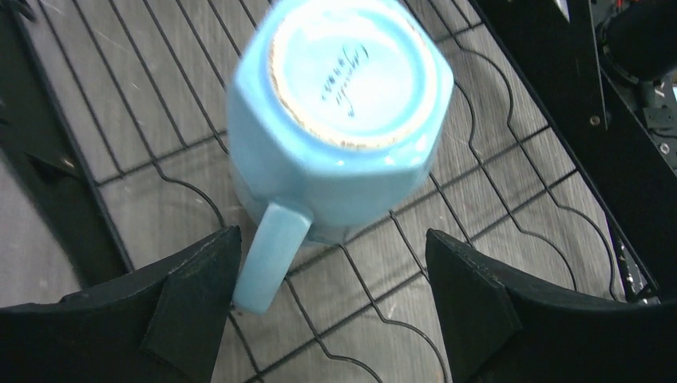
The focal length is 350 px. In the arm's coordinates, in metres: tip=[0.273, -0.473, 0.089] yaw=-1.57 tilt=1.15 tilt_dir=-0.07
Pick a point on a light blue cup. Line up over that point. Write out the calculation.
Light blue cup: at (339, 92)
Going straight down, the gripper lands at: (332, 235)
Error right in the image ≈ -0.007 m (as if seen from straight overhead; perspective puts the point's pixel right of the landing spot)
Error up in the image ≈ 0.028 m
Image right, in the arm's axes = (cos(yaw), sin(yaw)) = (cos(-1.57), sin(-1.57)) = (0.001, -1.000)
Image up, in the arm's axes = (-sin(yaw), cos(yaw)) = (1.000, 0.001)
Move = error right · image right + error up · image up = -0.007 · (0.001, -1.000) + 0.028 · (1.000, 0.001) = (0.028, 0.007) m
Goal = tip + move = (0.273, -0.473) + (0.028, 0.007) = (0.301, -0.466) m
Distance to move = √(0.028² + 0.007²) = 0.029 m
Lined up before moving (within 0.02 m)? 0.029 ≥ 0.02, so no
